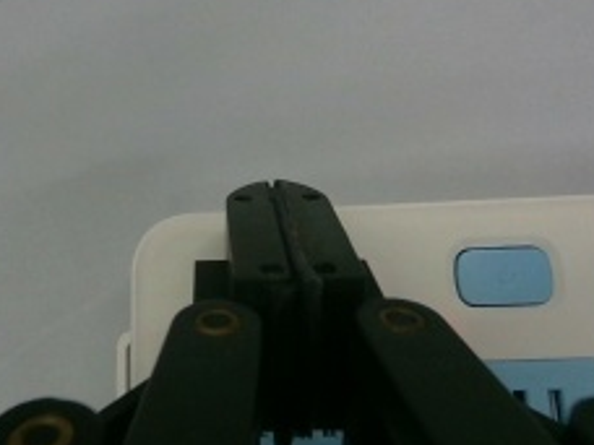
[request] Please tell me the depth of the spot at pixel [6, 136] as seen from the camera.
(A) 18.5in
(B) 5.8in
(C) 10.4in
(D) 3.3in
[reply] B
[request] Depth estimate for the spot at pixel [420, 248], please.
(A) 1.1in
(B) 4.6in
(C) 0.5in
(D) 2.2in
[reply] B
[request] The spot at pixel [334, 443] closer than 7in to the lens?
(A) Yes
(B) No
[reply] A
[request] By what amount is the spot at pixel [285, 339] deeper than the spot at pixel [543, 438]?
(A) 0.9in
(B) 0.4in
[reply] A
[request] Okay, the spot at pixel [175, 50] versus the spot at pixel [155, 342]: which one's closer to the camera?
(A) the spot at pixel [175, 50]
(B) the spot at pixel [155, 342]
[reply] B
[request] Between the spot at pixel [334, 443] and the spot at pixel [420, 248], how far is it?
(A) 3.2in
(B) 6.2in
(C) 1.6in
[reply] C
